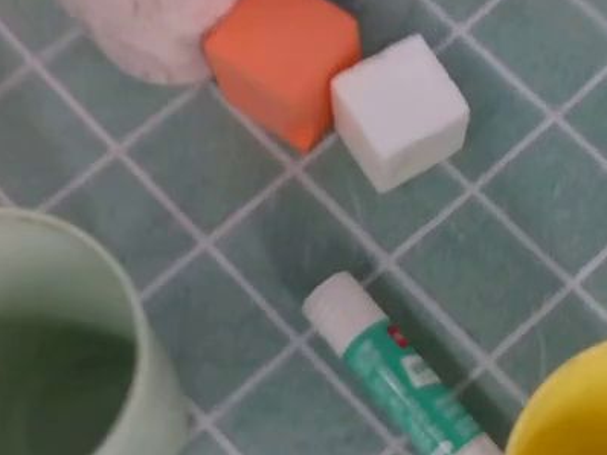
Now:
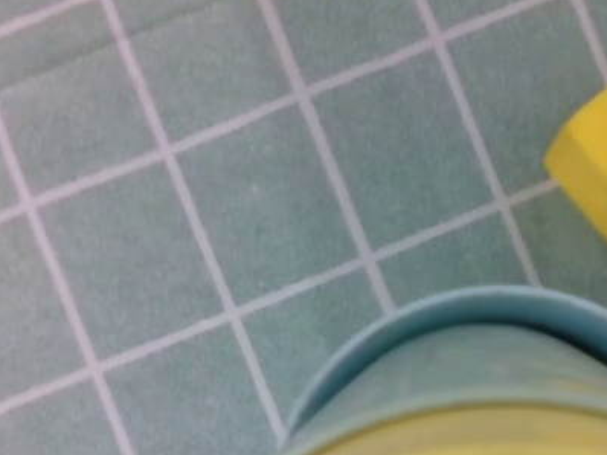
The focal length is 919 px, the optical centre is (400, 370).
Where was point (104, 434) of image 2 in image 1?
out of view
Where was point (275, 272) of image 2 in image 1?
out of view
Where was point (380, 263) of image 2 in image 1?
out of view
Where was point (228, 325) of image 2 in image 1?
out of view
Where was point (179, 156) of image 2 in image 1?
out of view
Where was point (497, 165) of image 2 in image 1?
out of view
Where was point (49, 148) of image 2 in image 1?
out of view
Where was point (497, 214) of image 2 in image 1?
out of view
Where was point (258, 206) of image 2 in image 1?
out of view
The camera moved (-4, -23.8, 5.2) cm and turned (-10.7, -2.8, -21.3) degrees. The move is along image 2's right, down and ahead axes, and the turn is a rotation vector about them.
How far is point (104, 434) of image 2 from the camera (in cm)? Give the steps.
Same point in image 1: out of view, so can't triangulate
Depth: about 26.3 cm
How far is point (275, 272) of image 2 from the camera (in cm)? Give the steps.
Same point in image 1: out of view, so can't triangulate
Depth: about 26.6 cm
